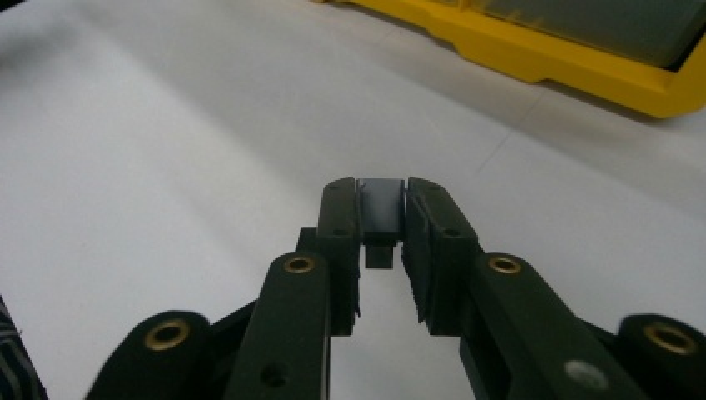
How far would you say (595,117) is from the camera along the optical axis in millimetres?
198

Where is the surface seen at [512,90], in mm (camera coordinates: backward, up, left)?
(-218, 66, -97)

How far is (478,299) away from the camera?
69 mm

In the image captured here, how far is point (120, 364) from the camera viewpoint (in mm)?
52

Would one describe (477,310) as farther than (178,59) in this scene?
No

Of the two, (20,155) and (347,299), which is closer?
(347,299)

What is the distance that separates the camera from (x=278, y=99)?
246 millimetres

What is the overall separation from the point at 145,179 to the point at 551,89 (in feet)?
0.830

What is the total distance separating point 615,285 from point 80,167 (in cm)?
30.8

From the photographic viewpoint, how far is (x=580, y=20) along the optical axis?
0.610ft

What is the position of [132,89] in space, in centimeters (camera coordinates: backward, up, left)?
(-27.8, 8.5, 17.0)

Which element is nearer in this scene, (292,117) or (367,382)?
(367,382)

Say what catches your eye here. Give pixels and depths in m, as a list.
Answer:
- small dark block (380, 207): 0.115 m

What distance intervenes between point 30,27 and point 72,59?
0.099 metres

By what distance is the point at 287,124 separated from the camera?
9.13 inches

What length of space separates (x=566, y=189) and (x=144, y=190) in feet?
0.774

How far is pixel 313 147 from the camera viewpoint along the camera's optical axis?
8.57 inches

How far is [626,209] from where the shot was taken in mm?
167
